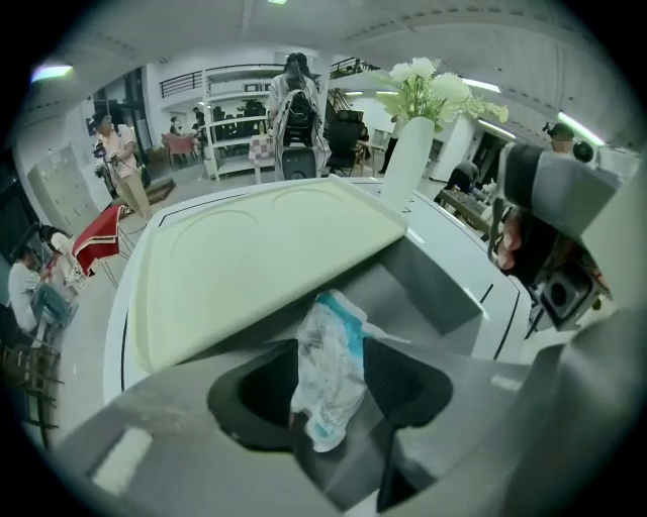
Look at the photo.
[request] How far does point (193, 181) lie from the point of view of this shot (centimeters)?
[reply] Approximately 210.5 cm.
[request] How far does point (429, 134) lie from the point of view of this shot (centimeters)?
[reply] Approximately 20.1 cm.
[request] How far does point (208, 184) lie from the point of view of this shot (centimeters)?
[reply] Approximately 205.1 cm.
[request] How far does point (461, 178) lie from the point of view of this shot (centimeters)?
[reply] Approximately 175.9 cm.
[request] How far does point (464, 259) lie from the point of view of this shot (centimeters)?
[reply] Approximately 23.8 cm.
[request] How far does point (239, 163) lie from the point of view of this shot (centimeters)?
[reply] Approximately 232.5 cm.
